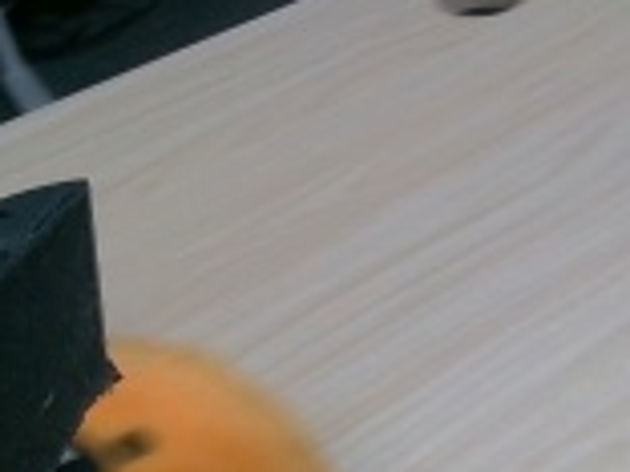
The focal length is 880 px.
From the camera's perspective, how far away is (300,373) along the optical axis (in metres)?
0.31

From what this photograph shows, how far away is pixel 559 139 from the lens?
37.9 cm

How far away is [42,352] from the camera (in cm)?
8.5

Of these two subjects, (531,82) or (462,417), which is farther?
(531,82)

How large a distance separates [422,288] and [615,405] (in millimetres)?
84

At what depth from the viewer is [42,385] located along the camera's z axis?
85 millimetres

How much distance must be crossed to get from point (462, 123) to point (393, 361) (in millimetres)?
145

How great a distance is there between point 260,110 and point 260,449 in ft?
0.68

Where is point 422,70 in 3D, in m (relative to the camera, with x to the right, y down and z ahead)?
(0.056, -0.086, 0.446)

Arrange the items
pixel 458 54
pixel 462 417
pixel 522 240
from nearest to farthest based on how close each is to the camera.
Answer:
pixel 462 417
pixel 522 240
pixel 458 54

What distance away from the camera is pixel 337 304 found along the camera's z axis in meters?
0.33

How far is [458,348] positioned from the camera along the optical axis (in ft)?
0.98

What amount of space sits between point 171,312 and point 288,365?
0.06m

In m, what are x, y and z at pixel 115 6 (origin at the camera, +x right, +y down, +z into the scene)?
(-0.528, -0.616, 2.346)

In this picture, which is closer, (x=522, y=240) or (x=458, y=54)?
(x=522, y=240)

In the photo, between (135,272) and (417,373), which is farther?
(135,272)

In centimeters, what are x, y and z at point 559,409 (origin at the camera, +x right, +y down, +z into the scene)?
(7.7, 5.4, 27.4)

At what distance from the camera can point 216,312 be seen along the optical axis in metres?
0.34

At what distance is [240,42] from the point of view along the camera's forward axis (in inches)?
19.95

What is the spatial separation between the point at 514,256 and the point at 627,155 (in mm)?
78

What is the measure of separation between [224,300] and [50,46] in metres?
2.04

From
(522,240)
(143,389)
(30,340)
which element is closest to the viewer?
(30,340)

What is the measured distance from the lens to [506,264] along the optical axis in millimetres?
327
